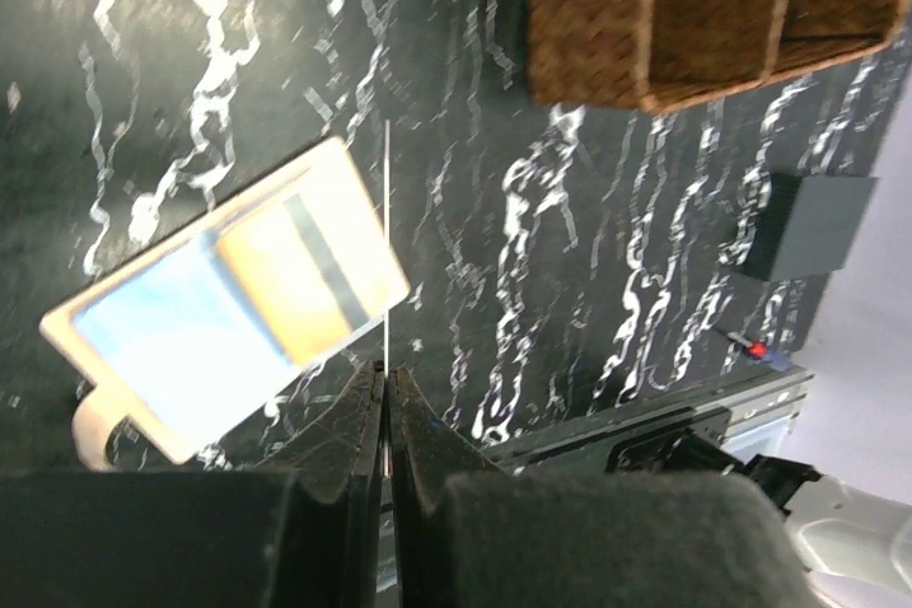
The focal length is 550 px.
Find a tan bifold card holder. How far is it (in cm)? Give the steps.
Location: (239, 302)
Opposite edges: (78, 411), (378, 221)
Size in pixels = sqrt((378 - 78)**2 + (411 - 221)**2) = 355 px
Physical size ~ 17.4 cm
Distance = focal length * physical size / size in pixels = 550 * 17.4 / 355 = 27.0 cm
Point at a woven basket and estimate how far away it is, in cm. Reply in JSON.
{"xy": [794, 34], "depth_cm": 41.0}
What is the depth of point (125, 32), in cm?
21.5
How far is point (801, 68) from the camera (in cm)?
32.7
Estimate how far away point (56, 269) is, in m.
0.232
